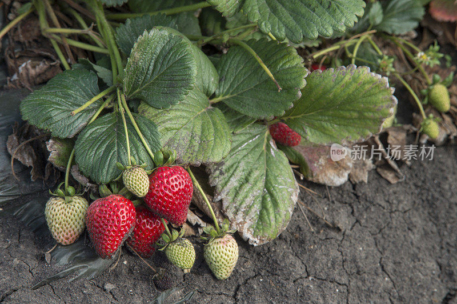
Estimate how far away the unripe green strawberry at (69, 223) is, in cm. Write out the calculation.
Endpoints: (66, 196), (66, 245)
Real size: about 3.0 cm
Apparent size = 245 - 196 = 49 px
Focal length: about 1310 px
Distance from the camera = focal length * real size / apparent size = 1310 * 3.0 / 49 = 80.2 cm
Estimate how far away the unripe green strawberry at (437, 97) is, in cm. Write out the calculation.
Endpoints: (439, 83), (439, 112)
Real size: about 2.2 cm
Apparent size = 112 - 83 = 29 px
Distance from the camera = focal length * real size / apparent size = 1310 * 2.2 / 29 = 99.4 cm
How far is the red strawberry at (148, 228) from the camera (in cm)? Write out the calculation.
Endpoints: (152, 212), (134, 251)
Real size: about 2.7 cm
Apparent size = sqrt((152 - 134)^2 + (251 - 212)^2) = 43 px
Distance from the camera = focal length * real size / apparent size = 1310 * 2.7 / 43 = 82.3 cm
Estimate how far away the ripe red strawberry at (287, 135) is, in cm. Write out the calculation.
Endpoints: (270, 125), (297, 145)
Real size: about 2.3 cm
Apparent size = sqrt((297 - 270)^2 + (145 - 125)^2) = 34 px
Distance from the camera = focal length * real size / apparent size = 1310 * 2.3 / 34 = 88.6 cm
